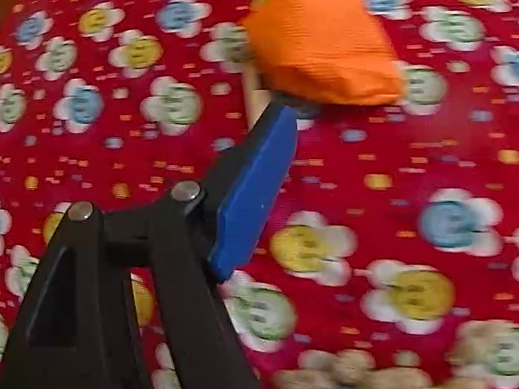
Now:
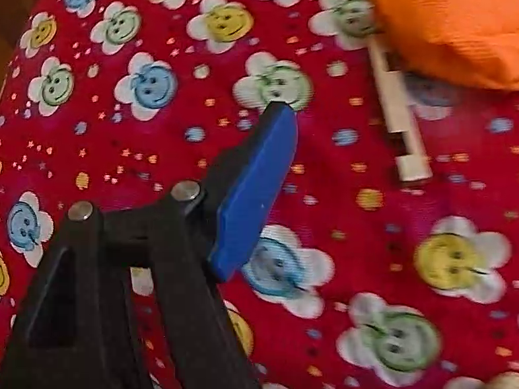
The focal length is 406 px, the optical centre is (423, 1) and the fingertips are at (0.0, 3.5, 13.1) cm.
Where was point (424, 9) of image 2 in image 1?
[279, 38]
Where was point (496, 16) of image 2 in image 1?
[345, 41]
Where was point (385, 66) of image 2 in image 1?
[257, 86]
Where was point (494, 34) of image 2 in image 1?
[341, 56]
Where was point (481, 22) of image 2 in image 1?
[330, 47]
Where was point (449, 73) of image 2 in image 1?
[304, 91]
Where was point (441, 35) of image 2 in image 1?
[290, 60]
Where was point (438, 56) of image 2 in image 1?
[291, 77]
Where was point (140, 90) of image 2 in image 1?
[75, 109]
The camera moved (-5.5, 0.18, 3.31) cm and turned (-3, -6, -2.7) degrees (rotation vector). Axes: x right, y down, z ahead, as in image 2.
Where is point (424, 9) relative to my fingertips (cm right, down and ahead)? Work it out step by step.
Match in image 1: (279, 38)
Lens distortion: small
With the camera's turn undone = (279, 38) rotated by (3, 6, 2.7) degrees = (325, 10)
Shift in x = 325 - 424 = -99 px
Pixels from centre = 325 - 423 = -98 px
Depth = (focal length * move right - pixels from centre * move ahead) / shift = (406 * (-5.5) - (-98) * 3.31) / (-99) = (-2233 - (-324.38)) / (-99) = -1908.62 / (-99) = 19.3 cm
Right of the camera = (x - centre x) * depth / focal length = (424 - 423) * 19.3 / 406 = 0.0 cm
Down from the camera = (y - centre y) * depth / focal length = (9 - 1) * 19.3 / 406 = 0.4 cm
From the fingertips = (right, down, depth) - fingertips = (0.0, 0.4, 19.3) - (0.0, 3.5, 13.1) = (0.0, -3.1, 6.2) cm
Between the fingers? no
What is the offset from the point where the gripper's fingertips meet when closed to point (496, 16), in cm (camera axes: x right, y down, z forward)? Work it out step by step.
Match in image 1: (345, 41)
Lens distortion: small
With the camera's turn undone = (345, 41) rotated by (3, 6, 2.7) degrees = (387, 17)
Shift in x = 387 - 496 = -109 px
Pixels from centre = 387 - 423 = -36 px
Depth = (focal length * move right - pixels from centre * move ahead) / shift = (406 * (-5.5) - (-36) * 3.31) / (-109) = (-2233 - (-119.16)) / (-109) = -2113.84 / (-109) = 19.4 cm
Right of the camera = (x - centre x) * depth / focal length = (496 - 423) * 19.4 / 406 = 3.5 cm
Down from the camera = (y - centre y) * depth / focal length = (16 - 1) * 19.4 / 406 = 0.7 cm
From the fingertips = (right, down, depth) - fingertips = (3.5, 0.7, 19.4) - (0.0, 3.5, 13.1) = (3.5, -2.8, 6.3) cm
Between the fingers? no
